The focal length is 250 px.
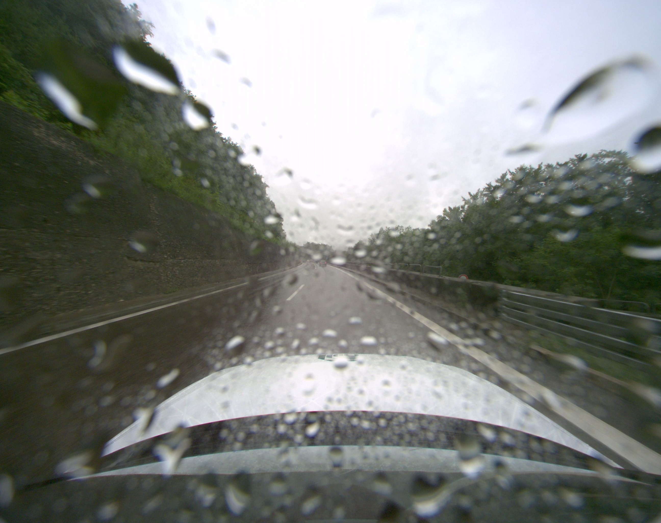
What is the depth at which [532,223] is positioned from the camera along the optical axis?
913 inches

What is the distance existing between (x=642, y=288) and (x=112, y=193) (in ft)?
93.5

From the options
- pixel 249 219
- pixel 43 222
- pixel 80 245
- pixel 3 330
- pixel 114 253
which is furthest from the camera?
pixel 249 219

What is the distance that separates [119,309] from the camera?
8287 millimetres

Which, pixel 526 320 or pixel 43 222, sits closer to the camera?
pixel 526 320

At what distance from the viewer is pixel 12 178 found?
632 cm

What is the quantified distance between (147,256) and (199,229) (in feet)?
18.1

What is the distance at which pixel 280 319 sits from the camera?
6455 mm

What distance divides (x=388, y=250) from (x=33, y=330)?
5612 cm

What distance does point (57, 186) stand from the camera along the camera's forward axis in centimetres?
752

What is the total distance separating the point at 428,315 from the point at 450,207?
29.5 metres

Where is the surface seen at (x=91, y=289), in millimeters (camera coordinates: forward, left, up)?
(7525, 7396, -894)

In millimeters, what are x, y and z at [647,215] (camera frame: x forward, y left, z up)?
(23245, -29369, 4128)

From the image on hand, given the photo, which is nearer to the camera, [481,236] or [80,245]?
[80,245]

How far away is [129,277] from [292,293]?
605cm

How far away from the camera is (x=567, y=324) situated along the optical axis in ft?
13.4

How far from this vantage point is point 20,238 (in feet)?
20.1

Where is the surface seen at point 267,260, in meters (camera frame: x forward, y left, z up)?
(30.84, 8.43, -0.09)

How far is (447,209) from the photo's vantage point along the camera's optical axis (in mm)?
35444

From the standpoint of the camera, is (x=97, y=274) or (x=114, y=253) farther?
(x=114, y=253)

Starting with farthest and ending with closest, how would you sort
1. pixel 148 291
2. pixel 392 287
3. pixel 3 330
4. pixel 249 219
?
pixel 249 219 > pixel 392 287 > pixel 148 291 > pixel 3 330

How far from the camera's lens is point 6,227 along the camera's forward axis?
5.93 meters

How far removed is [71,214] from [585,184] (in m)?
31.7
